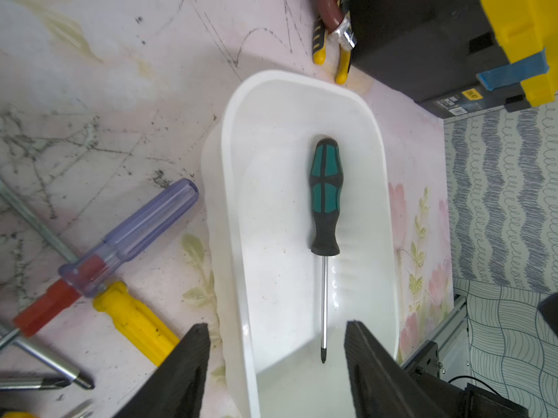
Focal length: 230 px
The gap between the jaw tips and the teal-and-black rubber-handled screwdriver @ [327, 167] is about 160mm.
